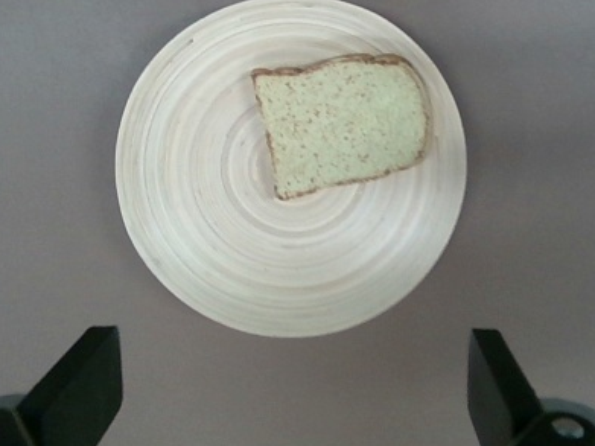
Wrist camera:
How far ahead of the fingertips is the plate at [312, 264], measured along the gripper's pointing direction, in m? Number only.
0.379

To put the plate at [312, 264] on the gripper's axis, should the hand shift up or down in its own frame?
down

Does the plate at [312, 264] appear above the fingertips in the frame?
yes

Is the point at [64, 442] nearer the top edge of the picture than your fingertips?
no

